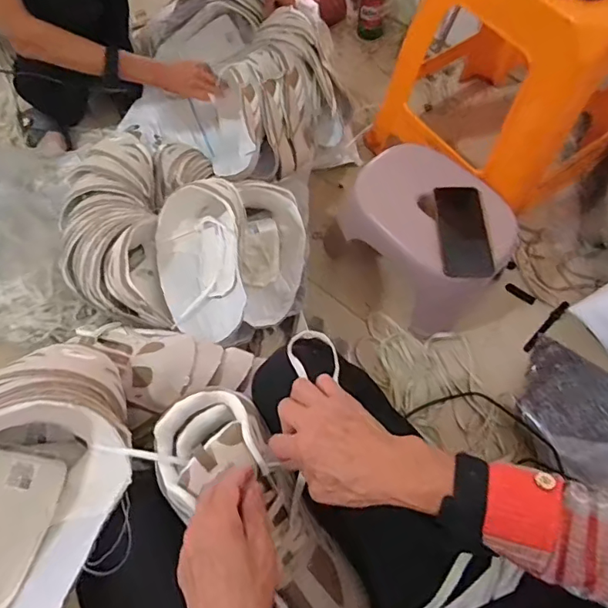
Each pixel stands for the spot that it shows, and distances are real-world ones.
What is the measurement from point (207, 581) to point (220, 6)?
100.0 cm

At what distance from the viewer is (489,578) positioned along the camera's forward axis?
444 millimetres

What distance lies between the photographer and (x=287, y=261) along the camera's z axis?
2.656ft

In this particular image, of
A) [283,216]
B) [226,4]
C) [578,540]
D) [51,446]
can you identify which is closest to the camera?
[578,540]

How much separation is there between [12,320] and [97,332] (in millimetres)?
328

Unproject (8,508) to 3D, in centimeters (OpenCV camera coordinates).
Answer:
(-29.2, 19.6, 50.5)

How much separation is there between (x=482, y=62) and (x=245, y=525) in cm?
125.7

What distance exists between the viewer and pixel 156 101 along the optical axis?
3.354 feet

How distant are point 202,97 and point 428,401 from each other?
2.327ft

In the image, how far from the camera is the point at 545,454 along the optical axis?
31.69 inches

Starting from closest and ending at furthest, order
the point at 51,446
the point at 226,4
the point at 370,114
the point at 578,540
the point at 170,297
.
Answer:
1. the point at 578,540
2. the point at 51,446
3. the point at 170,297
4. the point at 226,4
5. the point at 370,114

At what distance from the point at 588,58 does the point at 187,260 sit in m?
0.631

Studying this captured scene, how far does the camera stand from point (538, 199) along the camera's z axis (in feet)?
3.288

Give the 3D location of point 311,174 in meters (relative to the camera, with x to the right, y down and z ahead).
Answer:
(0.016, -0.291, 1.041)

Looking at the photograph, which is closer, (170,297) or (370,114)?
(170,297)

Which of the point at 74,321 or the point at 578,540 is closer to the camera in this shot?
the point at 578,540

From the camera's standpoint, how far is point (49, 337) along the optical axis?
0.861 m

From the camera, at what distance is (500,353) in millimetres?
927

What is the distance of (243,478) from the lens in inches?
17.11

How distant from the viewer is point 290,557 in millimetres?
480

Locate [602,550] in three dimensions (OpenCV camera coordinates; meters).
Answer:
(0.190, 0.153, 0.343)

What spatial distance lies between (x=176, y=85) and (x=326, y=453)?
751mm

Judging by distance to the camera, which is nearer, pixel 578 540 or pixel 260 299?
pixel 578 540
